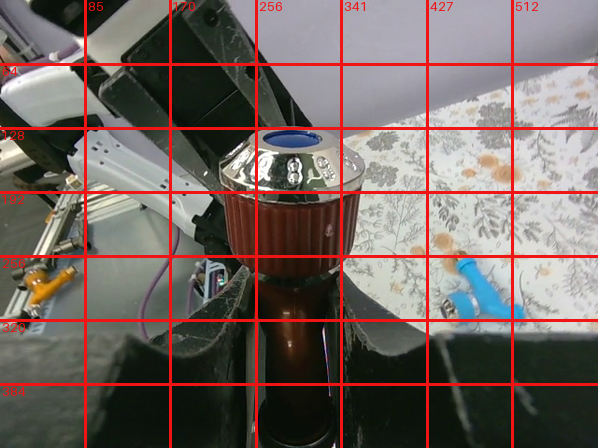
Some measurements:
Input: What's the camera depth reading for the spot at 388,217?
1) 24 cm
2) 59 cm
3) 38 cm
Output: 2) 59 cm
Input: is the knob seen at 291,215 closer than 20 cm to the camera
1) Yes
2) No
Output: 1) Yes
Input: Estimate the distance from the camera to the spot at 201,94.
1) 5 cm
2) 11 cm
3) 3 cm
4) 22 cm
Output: 4) 22 cm
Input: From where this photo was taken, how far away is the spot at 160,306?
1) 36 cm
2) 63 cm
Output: 2) 63 cm
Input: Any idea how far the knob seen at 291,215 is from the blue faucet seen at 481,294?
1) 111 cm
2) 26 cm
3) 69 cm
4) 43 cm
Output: 4) 43 cm
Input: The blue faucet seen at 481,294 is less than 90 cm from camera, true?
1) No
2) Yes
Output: 2) Yes
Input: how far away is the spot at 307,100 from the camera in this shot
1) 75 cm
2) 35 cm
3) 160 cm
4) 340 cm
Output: 1) 75 cm
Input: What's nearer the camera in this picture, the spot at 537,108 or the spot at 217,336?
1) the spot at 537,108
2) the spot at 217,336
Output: 2) the spot at 217,336
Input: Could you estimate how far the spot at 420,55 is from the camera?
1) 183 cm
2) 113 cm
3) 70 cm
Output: 3) 70 cm
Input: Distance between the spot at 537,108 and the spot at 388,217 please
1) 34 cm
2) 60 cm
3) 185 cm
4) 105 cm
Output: 1) 34 cm
